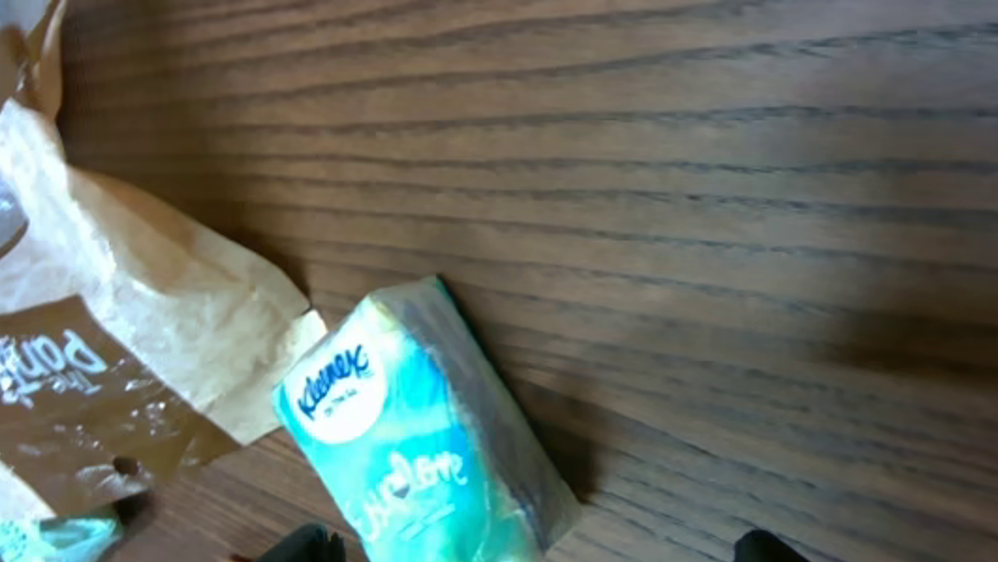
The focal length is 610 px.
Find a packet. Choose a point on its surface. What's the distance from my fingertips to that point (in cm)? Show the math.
Where the fingertips would meet: at (550, 559), depth ≈ 9.5 cm
Packet: at (395, 406), depth ≈ 13.8 cm
Ahead = object depth − fingertip depth = 13.8 − 9.5 = 4.3 cm
Right of the fingertips ≈ -3.5 cm
Down from the fingertips ≈ -1.9 cm
Total distance = √(ahead² + right² + down²) = √(4.3² + (-3.5)² + (-1.9)²) = 5.9 cm
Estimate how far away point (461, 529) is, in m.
0.14
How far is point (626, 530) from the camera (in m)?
0.15
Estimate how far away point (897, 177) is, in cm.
10.8
